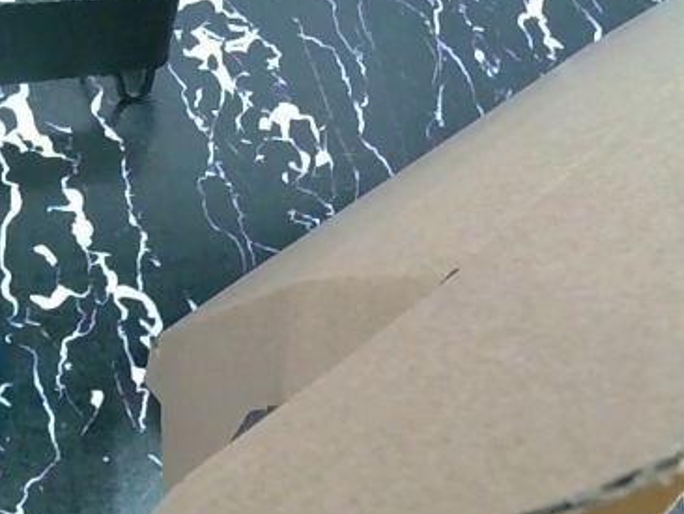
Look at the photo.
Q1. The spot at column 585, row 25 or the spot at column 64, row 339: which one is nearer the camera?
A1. The spot at column 64, row 339, it seems.

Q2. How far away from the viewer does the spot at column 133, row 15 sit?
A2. That's 11.7 inches.

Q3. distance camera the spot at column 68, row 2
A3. 10.9 inches, roughly.

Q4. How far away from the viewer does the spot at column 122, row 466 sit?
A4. Its depth is about 11.5 inches.

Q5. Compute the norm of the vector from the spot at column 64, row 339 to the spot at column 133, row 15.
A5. 5.3 inches or so.

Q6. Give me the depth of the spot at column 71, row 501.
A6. Its depth is about 11.0 inches.

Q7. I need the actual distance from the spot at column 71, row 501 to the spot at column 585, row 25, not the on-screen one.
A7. 16.5 inches or so.

